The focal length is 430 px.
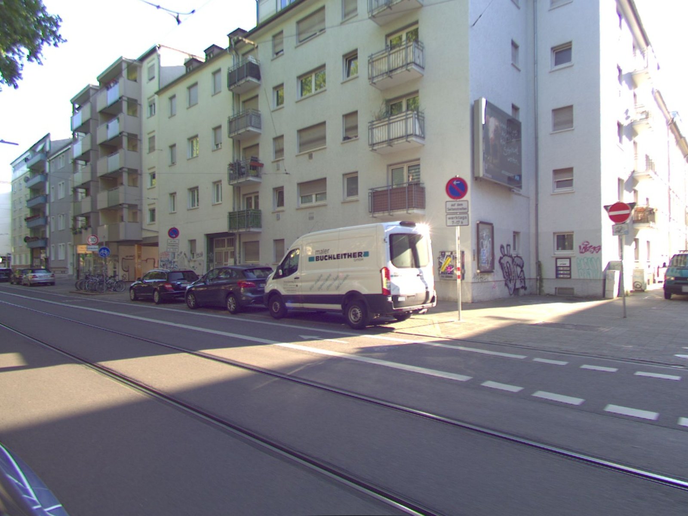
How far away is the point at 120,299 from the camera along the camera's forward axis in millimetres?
22743

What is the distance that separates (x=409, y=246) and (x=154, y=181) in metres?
30.9

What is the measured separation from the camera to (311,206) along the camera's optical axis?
21.5 metres

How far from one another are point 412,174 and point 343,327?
28.5 ft

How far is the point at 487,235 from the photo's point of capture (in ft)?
53.0

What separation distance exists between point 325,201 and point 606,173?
12.6 m

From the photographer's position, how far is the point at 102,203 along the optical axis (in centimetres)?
3721

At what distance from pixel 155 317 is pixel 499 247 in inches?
507

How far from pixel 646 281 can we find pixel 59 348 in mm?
23377

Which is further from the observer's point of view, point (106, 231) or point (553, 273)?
point (106, 231)

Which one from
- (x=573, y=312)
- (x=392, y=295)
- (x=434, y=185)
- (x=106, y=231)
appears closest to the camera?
(x=392, y=295)

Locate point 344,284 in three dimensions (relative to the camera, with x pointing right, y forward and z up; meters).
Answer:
(0.01, 10.62, -0.65)

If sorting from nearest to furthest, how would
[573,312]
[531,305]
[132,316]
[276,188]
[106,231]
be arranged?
[573,312]
[132,316]
[531,305]
[276,188]
[106,231]

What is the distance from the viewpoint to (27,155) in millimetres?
62073

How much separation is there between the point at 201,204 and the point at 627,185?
81.4ft

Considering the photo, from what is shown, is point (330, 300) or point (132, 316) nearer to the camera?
point (330, 300)

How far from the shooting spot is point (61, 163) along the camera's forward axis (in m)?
50.4

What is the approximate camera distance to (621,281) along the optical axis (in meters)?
18.1

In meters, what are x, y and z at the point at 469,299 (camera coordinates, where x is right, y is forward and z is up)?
(4.54, 15.34, -1.45)

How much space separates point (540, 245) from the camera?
1926cm

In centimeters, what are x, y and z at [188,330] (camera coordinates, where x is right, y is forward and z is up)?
(-379, 1060, -172)

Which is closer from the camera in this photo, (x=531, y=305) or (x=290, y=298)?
(x=290, y=298)

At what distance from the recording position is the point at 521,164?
19868 millimetres
